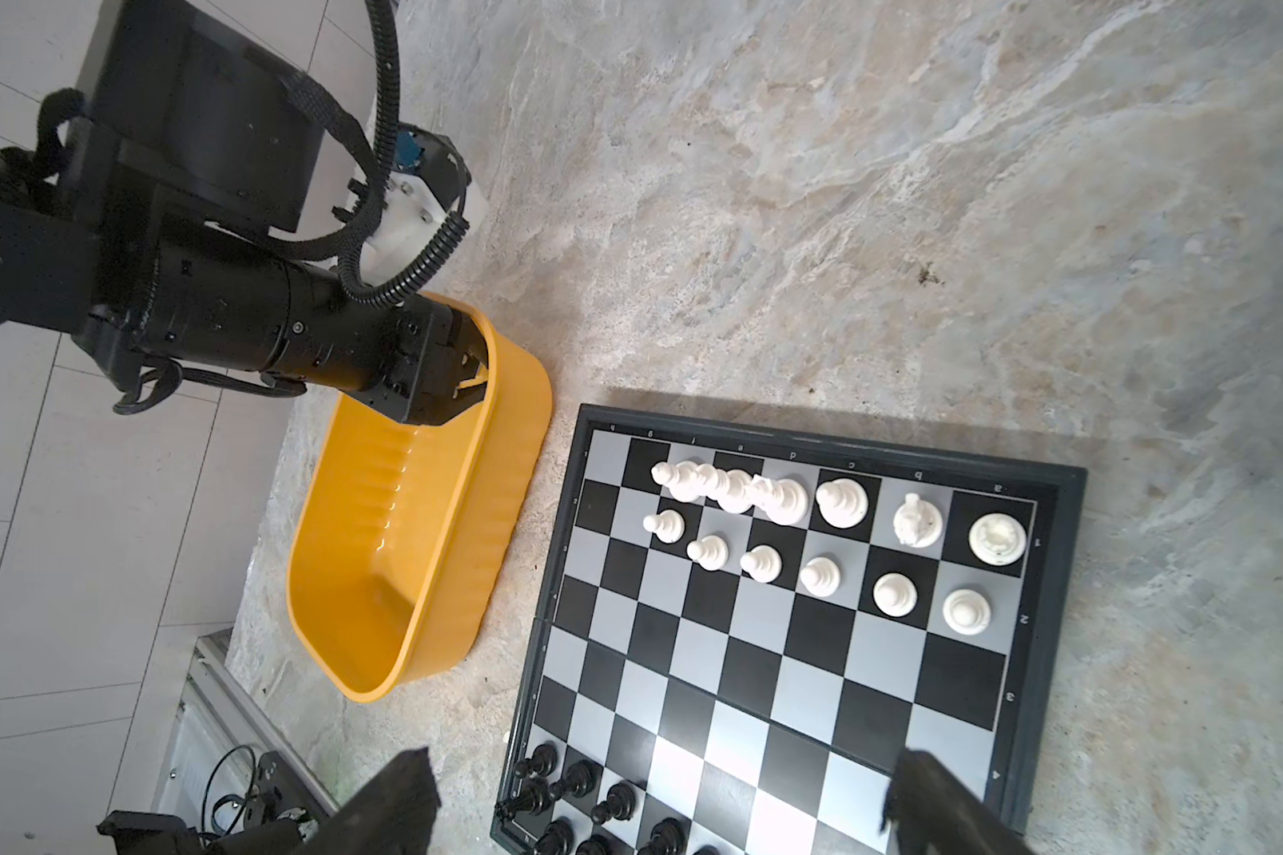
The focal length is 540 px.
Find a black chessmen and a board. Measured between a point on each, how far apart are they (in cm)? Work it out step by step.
Black chessmen: pixel (667, 839), depth ≈ 25.9 cm
Board: pixel (747, 695), depth ≈ 25.2 cm
Difference across the image ≈ 7.7 cm
Depth difference = 25.9 − 25.2 = 0.7 cm
Distance = √(difference across the image² + depth difference²) = √(7.7² + 0.7²) = 7.7 cm
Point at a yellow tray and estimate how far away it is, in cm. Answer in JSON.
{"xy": [411, 509], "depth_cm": 43.9}
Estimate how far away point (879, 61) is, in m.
0.284
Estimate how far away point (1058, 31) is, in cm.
24.1
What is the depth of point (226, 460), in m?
0.608
